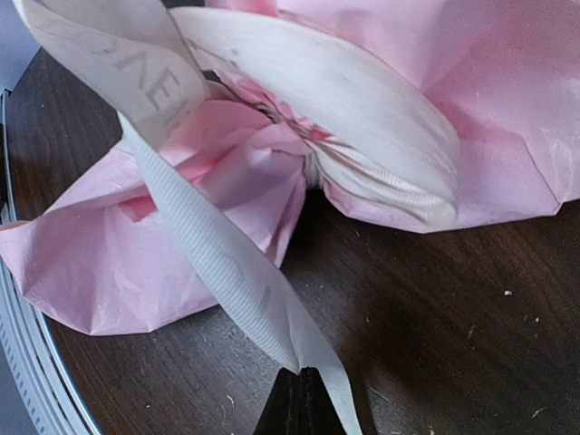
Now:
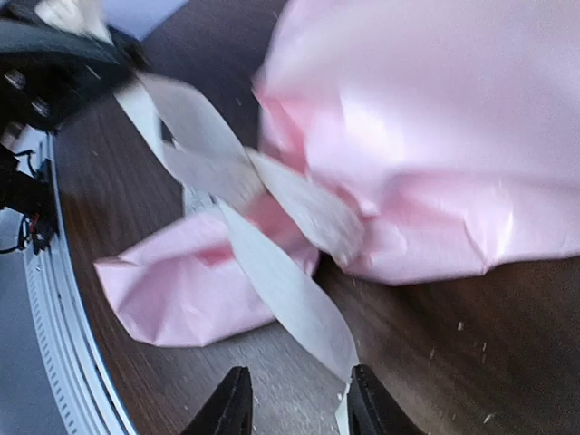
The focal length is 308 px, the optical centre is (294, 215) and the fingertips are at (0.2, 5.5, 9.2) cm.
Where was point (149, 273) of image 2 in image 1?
[59, 236]
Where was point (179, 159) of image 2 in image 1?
[43, 24]
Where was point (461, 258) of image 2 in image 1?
[525, 195]
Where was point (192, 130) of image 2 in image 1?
out of view
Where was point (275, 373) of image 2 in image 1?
[251, 365]
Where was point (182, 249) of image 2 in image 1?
[99, 197]
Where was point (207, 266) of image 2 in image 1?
[136, 222]
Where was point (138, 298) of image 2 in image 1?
[50, 273]
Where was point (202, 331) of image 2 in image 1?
[146, 312]
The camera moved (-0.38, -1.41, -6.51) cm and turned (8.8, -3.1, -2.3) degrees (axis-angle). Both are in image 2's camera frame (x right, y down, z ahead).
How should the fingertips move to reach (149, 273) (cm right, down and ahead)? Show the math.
Same point in image 1: (59, 236)
Lens distortion: too large to triangulate
Depth by eye: about 16.5 cm
Right of the camera: about -8.5 cm
Down from the camera: about 3.4 cm
From the fingertips = (right, down, depth) - fingertips = (-8.5, 3.4, 16.5) - (0.2, 5.5, 9.2) = (-8.7, -2.1, 7.3) cm
Is that point where the fingertips would close? no
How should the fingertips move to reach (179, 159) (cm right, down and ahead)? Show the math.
Same point in image 1: (43, 24)
Lens distortion: too large to triangulate
Depth by eye: about 11.8 cm
Right of the camera: about -4.7 cm
Down from the camera: about -2.3 cm
From the fingertips = (right, down, depth) - fingertips = (-4.7, -2.3, 11.8) - (0.2, 5.5, 9.2) = (-4.9, -7.8, 2.6) cm
Is that point where the fingertips would close? no
